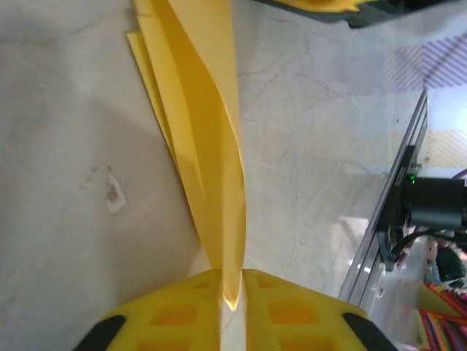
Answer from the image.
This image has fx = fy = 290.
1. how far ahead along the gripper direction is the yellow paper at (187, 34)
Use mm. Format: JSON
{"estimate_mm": 19}
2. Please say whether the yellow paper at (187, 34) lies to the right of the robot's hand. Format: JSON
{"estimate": false}
